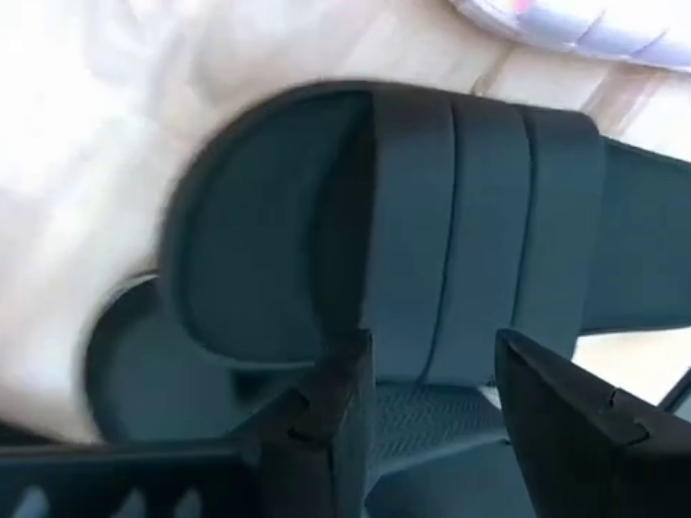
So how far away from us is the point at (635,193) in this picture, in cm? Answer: 19 cm
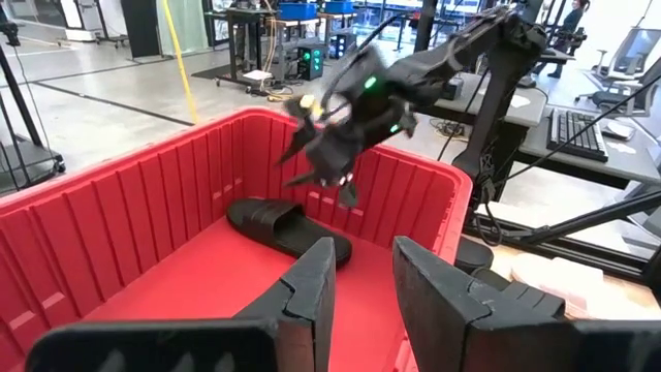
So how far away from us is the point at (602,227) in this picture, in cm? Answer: 79 cm
